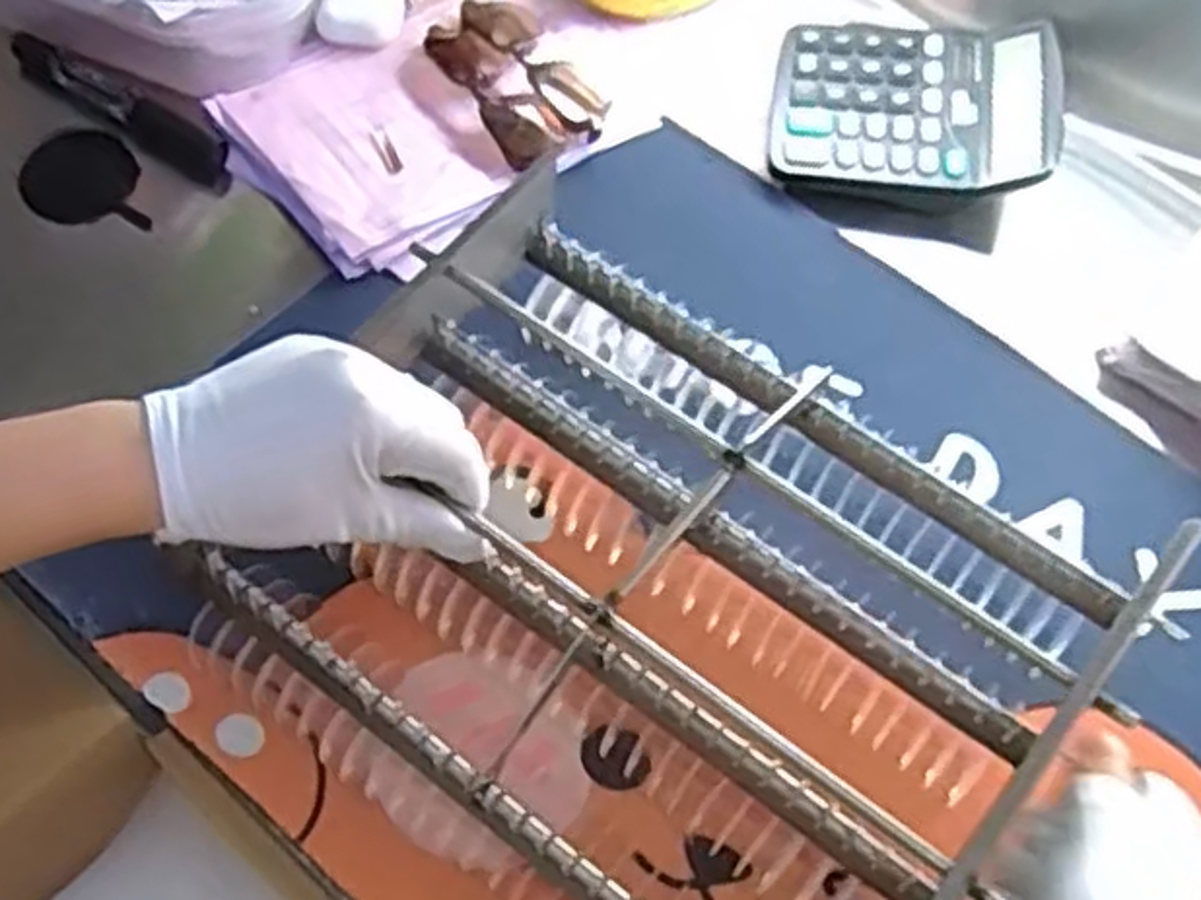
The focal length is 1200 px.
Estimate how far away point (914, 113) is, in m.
0.634
